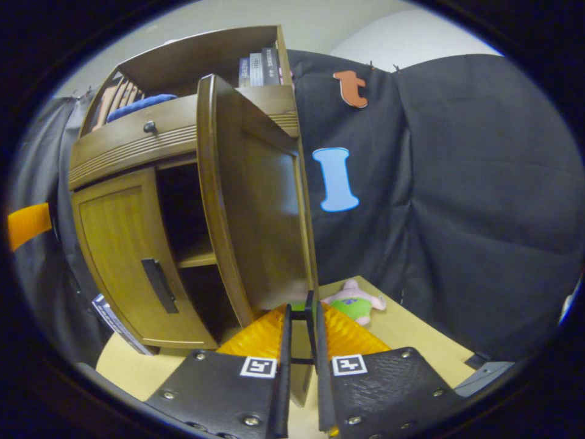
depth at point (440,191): 28.2 in
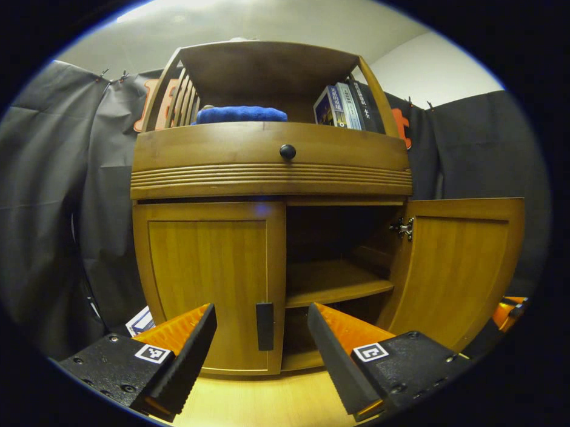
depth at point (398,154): 13.5 in
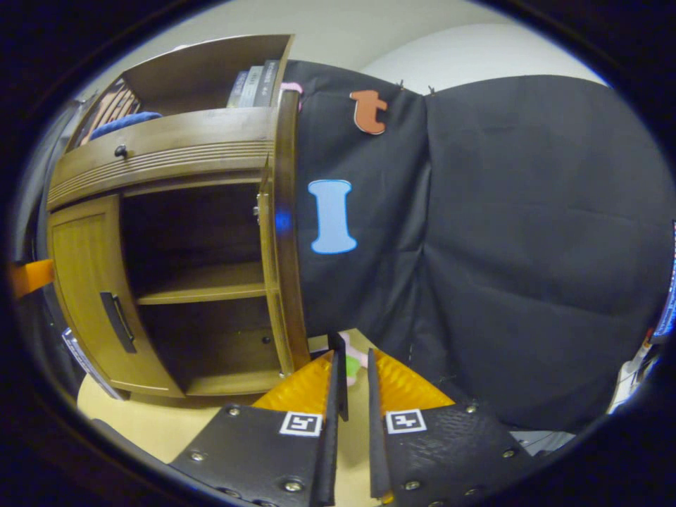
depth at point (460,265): 31.7 in
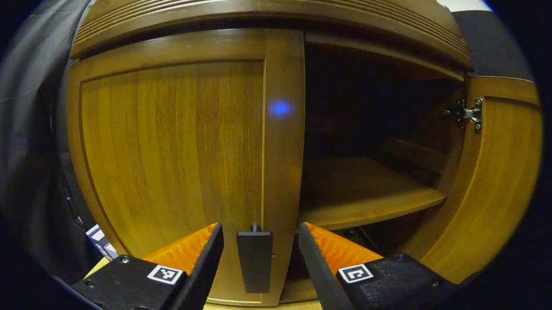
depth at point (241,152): 6.1 in
